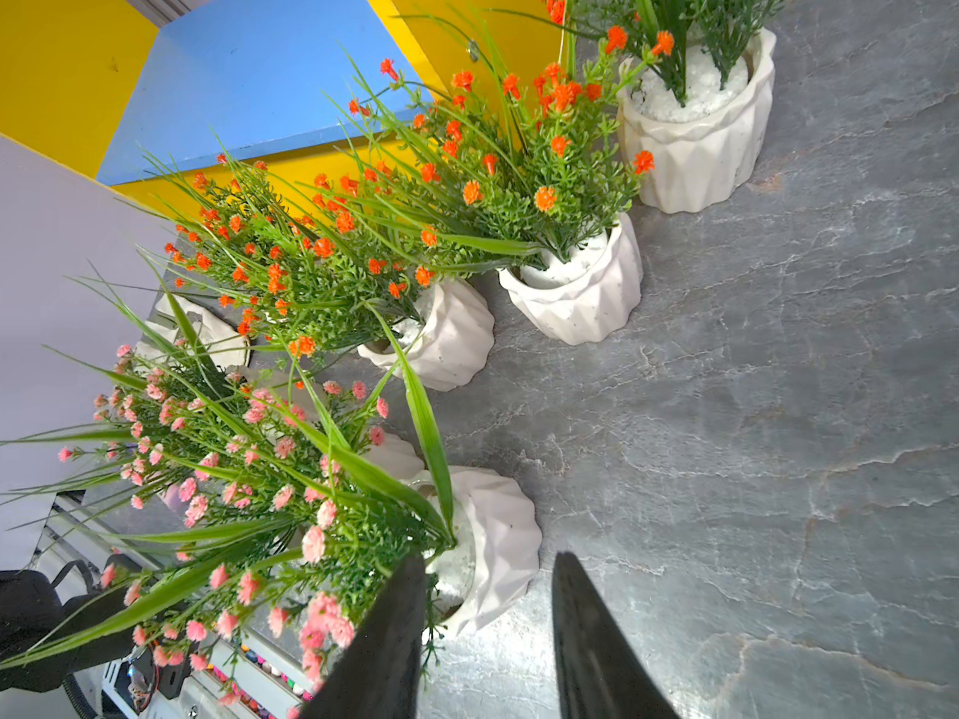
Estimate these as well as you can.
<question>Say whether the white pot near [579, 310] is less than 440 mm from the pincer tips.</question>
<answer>Yes</answer>
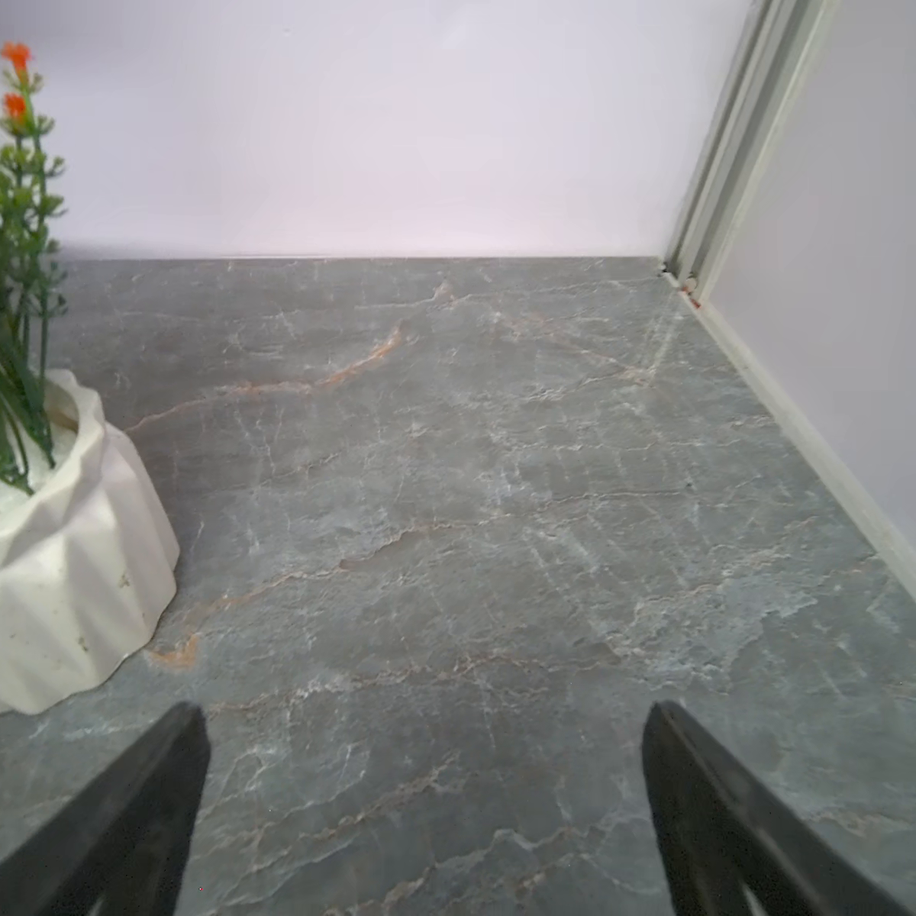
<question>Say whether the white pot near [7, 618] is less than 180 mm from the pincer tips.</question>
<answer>Yes</answer>
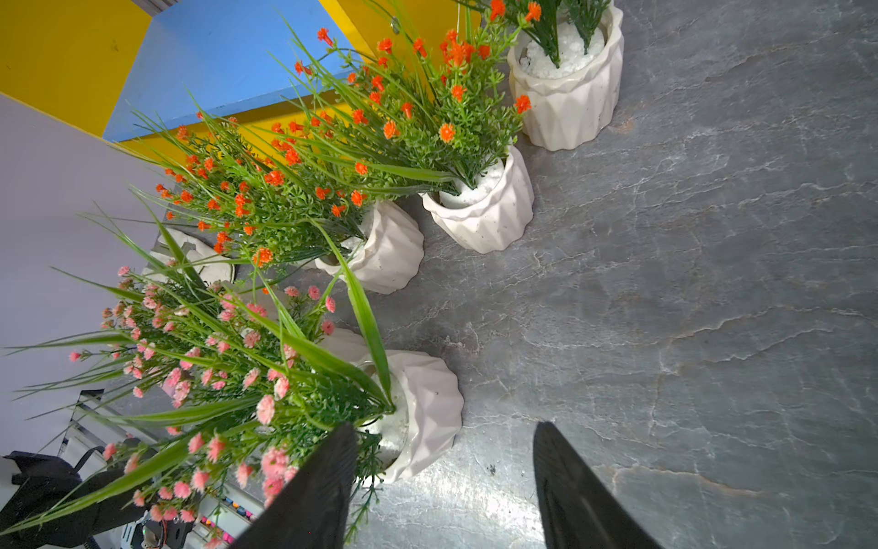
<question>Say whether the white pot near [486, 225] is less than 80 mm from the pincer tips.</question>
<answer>No</answer>
